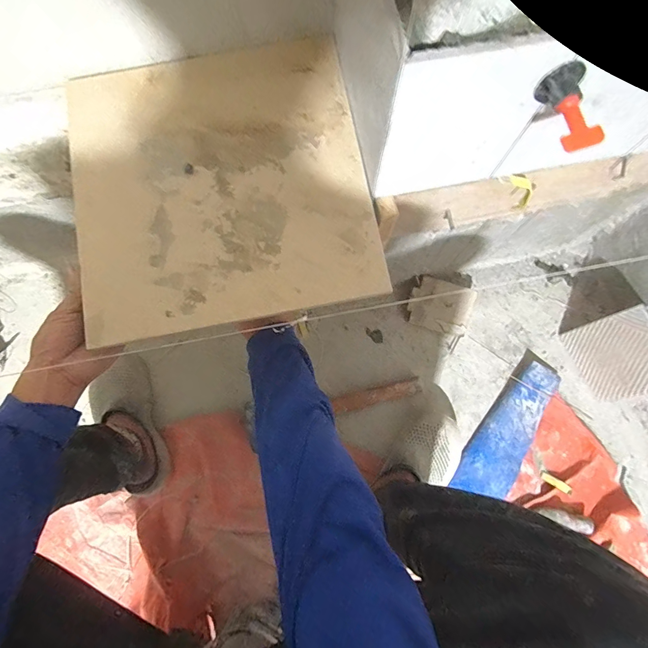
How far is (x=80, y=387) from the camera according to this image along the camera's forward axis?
0.361m

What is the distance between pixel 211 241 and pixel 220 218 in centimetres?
2.5

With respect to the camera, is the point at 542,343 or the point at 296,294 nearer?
the point at 296,294

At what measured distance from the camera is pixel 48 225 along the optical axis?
0.644 metres

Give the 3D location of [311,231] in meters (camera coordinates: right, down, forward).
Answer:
(-0.013, -0.093, 0.362)

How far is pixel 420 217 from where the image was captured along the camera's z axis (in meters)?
0.425

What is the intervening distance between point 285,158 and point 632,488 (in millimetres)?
803

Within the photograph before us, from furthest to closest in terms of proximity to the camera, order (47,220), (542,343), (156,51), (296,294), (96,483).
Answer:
1. (542,343)
2. (47,220)
3. (96,483)
4. (156,51)
5. (296,294)

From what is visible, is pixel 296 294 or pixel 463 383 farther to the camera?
pixel 463 383

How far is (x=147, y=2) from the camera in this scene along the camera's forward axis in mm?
345

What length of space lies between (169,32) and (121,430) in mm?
560

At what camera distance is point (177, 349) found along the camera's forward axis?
2.346 feet

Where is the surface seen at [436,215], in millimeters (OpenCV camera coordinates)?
(133, -128, 428)

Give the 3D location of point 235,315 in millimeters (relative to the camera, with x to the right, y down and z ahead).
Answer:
(-85, -9, 348)

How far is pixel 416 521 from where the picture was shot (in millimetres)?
427

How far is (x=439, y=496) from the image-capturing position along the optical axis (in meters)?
0.434

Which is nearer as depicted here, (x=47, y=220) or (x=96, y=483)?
(x=96, y=483)

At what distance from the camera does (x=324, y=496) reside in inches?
11.74

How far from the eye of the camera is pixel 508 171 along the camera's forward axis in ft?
1.207

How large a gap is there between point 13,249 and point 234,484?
24.23 inches

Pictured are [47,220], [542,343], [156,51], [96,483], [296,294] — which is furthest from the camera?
[542,343]

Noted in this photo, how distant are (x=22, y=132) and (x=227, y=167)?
0.906 ft

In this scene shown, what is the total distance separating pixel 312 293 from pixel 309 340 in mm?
367
